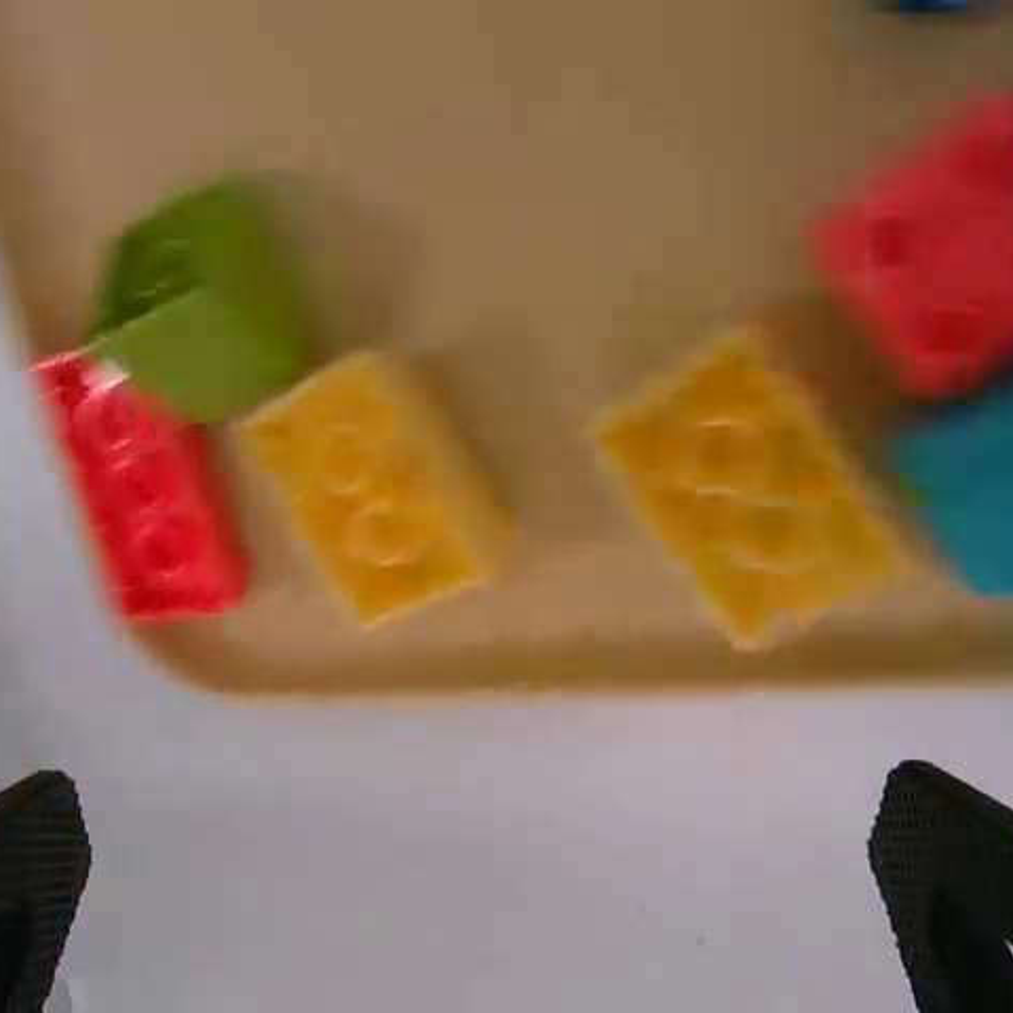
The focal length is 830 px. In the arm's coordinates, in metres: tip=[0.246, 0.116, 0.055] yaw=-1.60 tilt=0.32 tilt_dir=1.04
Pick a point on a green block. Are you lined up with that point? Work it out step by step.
Green block: pixel (216, 315)
Spot straight below the gripper: (594, 559)
Offset right in the image ≈ -0.068 m
Offset up in the image ≈ 0.051 m
Image right, in the arm's axes = (cos(yaw), sin(yaw)) = (cos(-1.60), sin(-1.60)) = (-0.029, -1.000)
Image up, in the arm's axes = (-sin(yaw), cos(yaw)) = (1.000, -0.029)
Move = offset right · image right + offset up · image up = -0.068 · (-0.029, -1.000) + 0.051 · (1.000, -0.029) = (0.053, 0.067) m
Goal = tip + move = (0.246, 0.116) + (0.053, 0.067) = (0.299, 0.183) m
Length of the move = √(0.053² + 0.067²) = 0.085 m
Lined up (within 0.02 m)? 0.085 ≥ 0.02, so no
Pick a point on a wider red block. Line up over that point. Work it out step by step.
Wider red block: pixel (973, 245)
Spot straight below the gripper: (594, 559)
Offset right in the image ≈ 0.056 m
Offset up in the image ≈ 0.063 m
Image right, in the arm's axes = (cos(yaw), sin(yaw)) = (cos(-1.60), sin(-1.60)) = (-0.029, -1.000)
Image up, in the arm's axes = (-sin(yaw), cos(yaw)) = (1.000, -0.029)
Move = offset right · image right + offset up · image up = 0.056 · (-0.029, -1.000) + 0.063 · (1.000, -0.029) = (0.061, -0.058) m
Goal = tip + move = (0.246, 0.116) + (0.061, -0.058) = (0.307, 0.058) m
Length of the move = √(0.061² + (-0.058)²) = 0.084 m
Lined up to begin with (within 0.02 m)? 0.084 ≥ 0.02, so no
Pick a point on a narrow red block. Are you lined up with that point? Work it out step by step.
Narrow red block: pixel (150, 501)
Spot straight below the gripper: (594, 559)
Offset right in the image ≈ -0.105 m
Offset up in the image ≈ 0.006 m
Image right, in the arm's axes = (cos(yaw), sin(yaw)) = (cos(-1.60), sin(-1.60)) = (-0.029, -1.000)
Image up, in the arm's axes = (-sin(yaw), cos(yaw)) = (1.000, -0.029)
Move = offset right · image right + offset up · image up = -0.105 · (-0.029, -1.000) + 0.006 · (1.000, -0.029) = (0.009, 0.105) m
Goal = tip + move = (0.246, 0.116) + (0.009, 0.105) = (0.255, 0.221) m
Length of the move = √(0.009² + 0.105²) = 0.105 m
Lined up (within 0.02 m)? 0.105 ≥ 0.02, so no
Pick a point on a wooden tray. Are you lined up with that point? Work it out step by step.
Wooden tray: pixel (526, 125)
Spot straight below the gripper: (594, 559)
Offset right in the image ≈ -0.015 m
Offset up in the image ≈ 0.084 m
Image right, in the arm's axes = (cos(yaw), sin(yaw)) = (cos(-1.60), sin(-1.60)) = (-0.029, -1.000)
Image up, in the arm's axes = (-sin(yaw), cos(yaw)) = (1.000, -0.029)
Move = offset right · image right + offset up · image up = -0.015 · (-0.029, -1.000) + 0.084 · (1.000, -0.029) = (0.084, 0.013) m
Goal = tip + move = (0.246, 0.116) + (0.084, 0.013) = (0.330, 0.129) m
Length of the move = √(0.084² + 0.013²) = 0.085 m
Lined up (within 0.02 m)? 0.085 ≥ 0.02, so no
